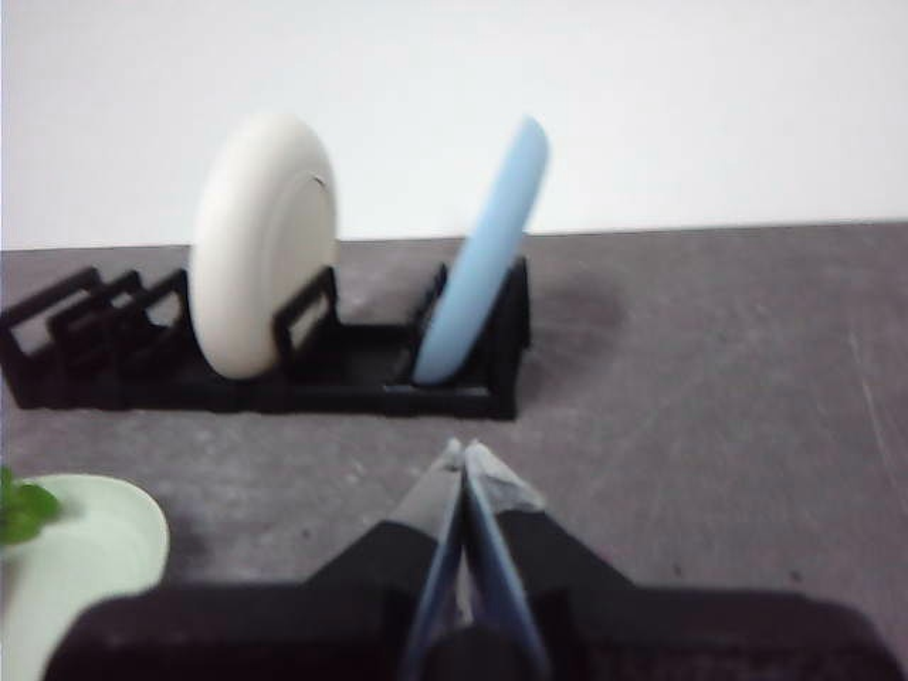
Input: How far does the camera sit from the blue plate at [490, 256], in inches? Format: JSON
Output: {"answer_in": 14.2}
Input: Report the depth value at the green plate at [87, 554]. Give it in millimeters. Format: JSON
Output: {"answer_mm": 359}
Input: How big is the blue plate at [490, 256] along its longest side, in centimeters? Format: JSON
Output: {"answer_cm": 17.6}
